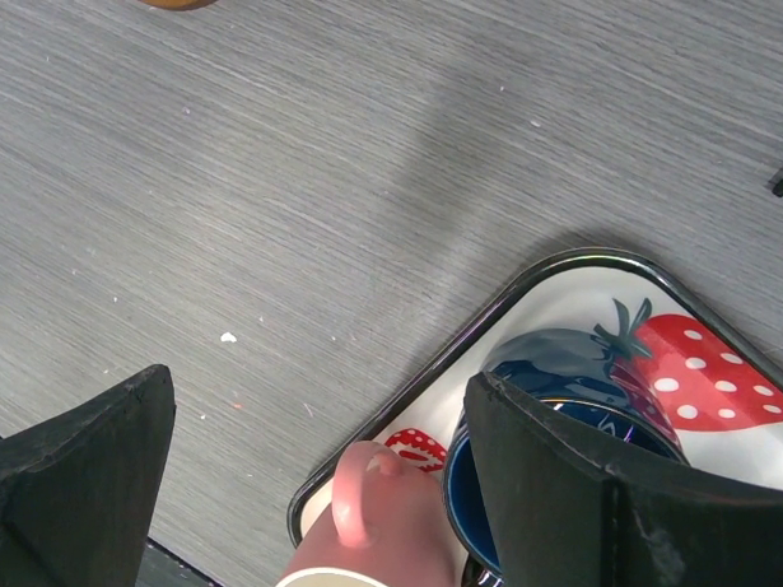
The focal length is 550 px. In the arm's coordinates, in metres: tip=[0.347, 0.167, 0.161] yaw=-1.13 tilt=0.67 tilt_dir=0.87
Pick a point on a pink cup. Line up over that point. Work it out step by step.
Pink cup: at (371, 563)
Where the gripper would land: (413, 272)
Error right in the picture: about 0.003 m
Error up in the picture: about -0.104 m
Picture right, in the arm's axes = (cos(yaw), sin(yaw)) = (cos(-1.13), sin(-1.13)) = (0.427, -0.904)
Picture up, in the arm's axes = (-sin(yaw), cos(yaw)) = (0.904, 0.427)
Move = error right * picture right + error up * picture up = 0.003 * (0.427, -0.904) + (-0.104) * (0.904, 0.427) = (-0.093, -0.047) m
Goal = tip + move = (0.347, 0.167) + (-0.093, -0.047) = (0.254, 0.120) m
Distance to move = sqrt((-0.093)^2 + (-0.047)^2) = 0.104 m
Lined up before the move (within 0.02 m)? 0.104 >= 0.02, so no
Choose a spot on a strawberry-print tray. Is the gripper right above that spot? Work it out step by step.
Strawberry-print tray: at (761, 433)
Where the gripper would land: (413, 272)
Error right in the picture: about 0.164 m
Error up in the picture: about -0.064 m
Picture right, in the arm's axes = (cos(yaw), sin(yaw)) = (cos(-1.13), sin(-1.13)) = (0.427, -0.904)
Picture up, in the arm's axes = (-sin(yaw), cos(yaw)) = (0.904, 0.427)
Move = error right * picture right + error up * picture up = 0.164 * (0.427, -0.904) + (-0.064) * (0.904, 0.427) = (0.012, -0.176) m
Goal = tip + move = (0.347, 0.167) + (0.012, -0.176) = (0.359, -0.009) m
Distance to move = sqrt(0.012^2 + (-0.176)^2) = 0.176 m
Lined up (within 0.02 m)? 0.176 >= 0.02, so no
